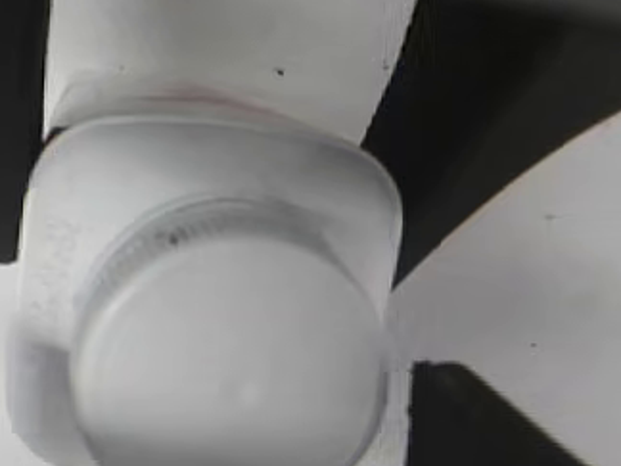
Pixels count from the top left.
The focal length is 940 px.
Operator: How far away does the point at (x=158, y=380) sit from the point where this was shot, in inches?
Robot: The distance from the camera to the point at (x=158, y=380) is 4.5 inches.
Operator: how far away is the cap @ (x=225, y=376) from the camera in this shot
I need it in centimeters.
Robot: The cap @ (x=225, y=376) is at a depth of 11.7 centimeters.
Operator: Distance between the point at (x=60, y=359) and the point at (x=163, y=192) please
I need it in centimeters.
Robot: Going straight from the point at (x=60, y=359) to the point at (x=163, y=192) covers 2.9 centimeters.
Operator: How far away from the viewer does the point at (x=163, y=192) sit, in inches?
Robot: The point at (x=163, y=192) appears at a camera distance of 5.3 inches.
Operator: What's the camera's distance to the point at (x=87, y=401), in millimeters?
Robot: The distance from the camera to the point at (x=87, y=401) is 115 millimeters.
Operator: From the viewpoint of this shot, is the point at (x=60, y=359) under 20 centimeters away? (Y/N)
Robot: Y
